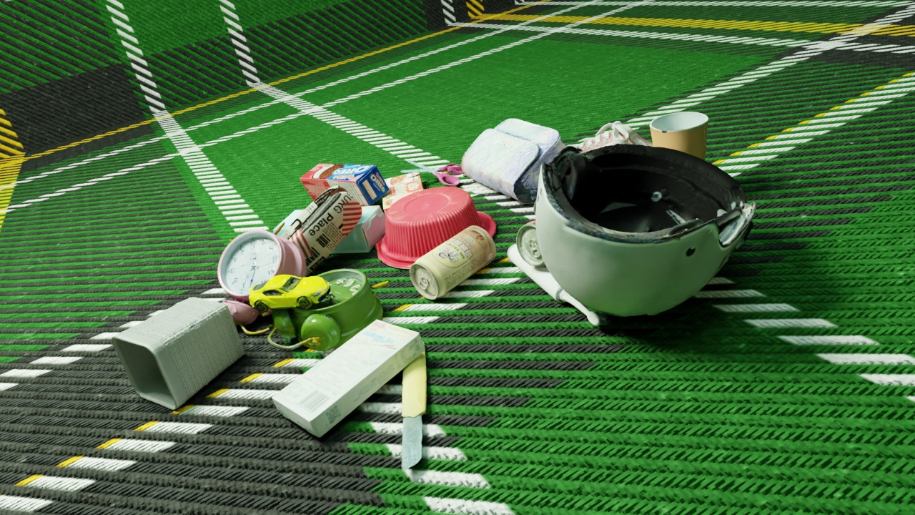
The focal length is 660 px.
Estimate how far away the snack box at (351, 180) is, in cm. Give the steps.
Opposite edges: (302, 183), (387, 185)
Actual size ≈ 15.9 cm
Size in the image = √((387 - 302)² + (185 - 183)²) = 85 px
Distance = focal length · actual size / size in the image = 660 · 15.9 / 85 = 123.5 cm
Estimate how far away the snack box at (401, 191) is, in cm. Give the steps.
Opposite edges: (382, 200), (420, 178)
Actual size ≈ 8.1 cm
Size in the image = √((420 - 382)² + (200 - 178)²) = 44 px
Distance = focal length · actual size / size in the image = 660 · 8.1 / 44 = 121.5 cm
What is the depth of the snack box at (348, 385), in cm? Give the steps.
Opposite edges: (291, 421), (406, 328)
Actual size ≈ 16.4 cm
Size in the image = √((406 - 291)² + (421 - 328)²) = 148 px
Distance = focal length · actual size / size in the image = 660 · 16.4 / 148 = 73.1 cm
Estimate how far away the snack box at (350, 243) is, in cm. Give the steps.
Opposite edges: (275, 228), (385, 222)
Actual size ≈ 18.1 cm
Size in the image = √((385 - 275)² + (228 - 222)²) = 110 px
Distance = focal length · actual size / size in the image = 660 · 18.1 / 110 = 108.6 cm
